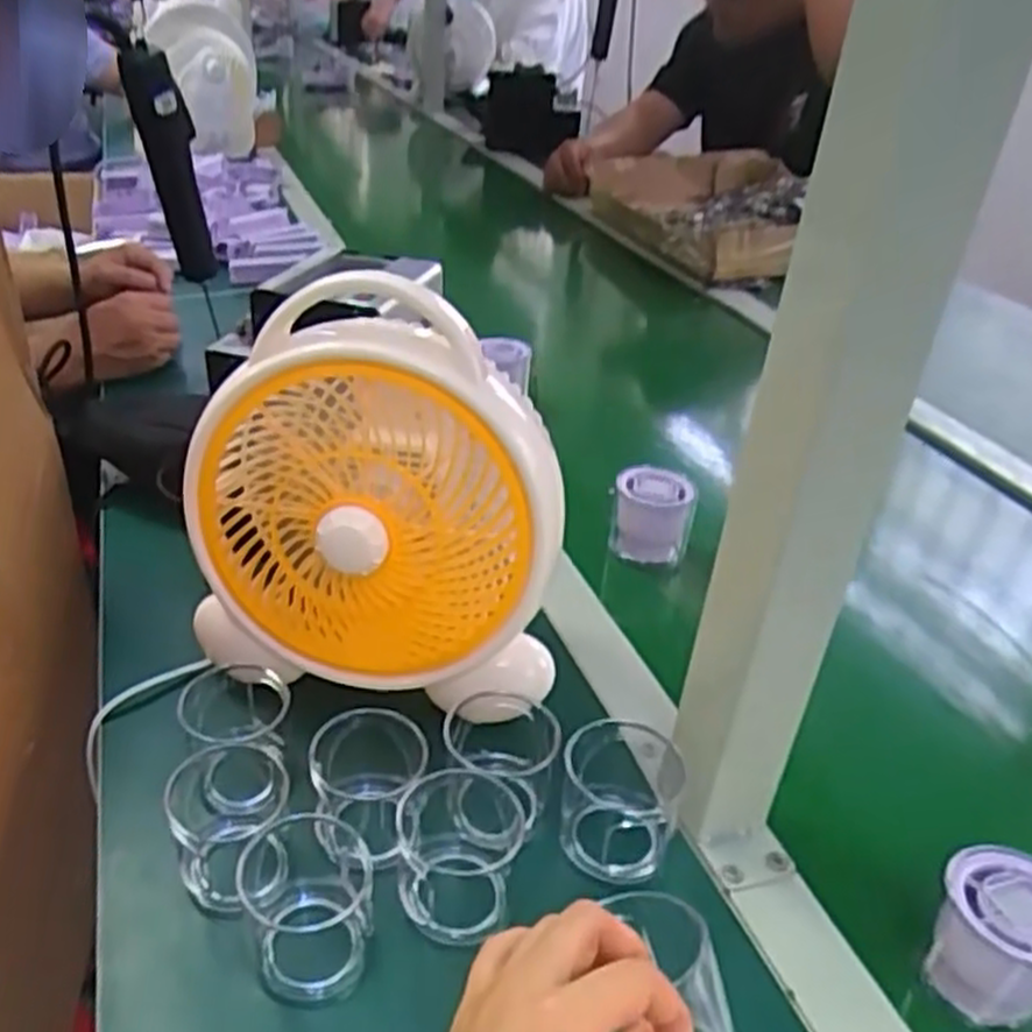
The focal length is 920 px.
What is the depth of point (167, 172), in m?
0.780
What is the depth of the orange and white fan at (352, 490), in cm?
52.8
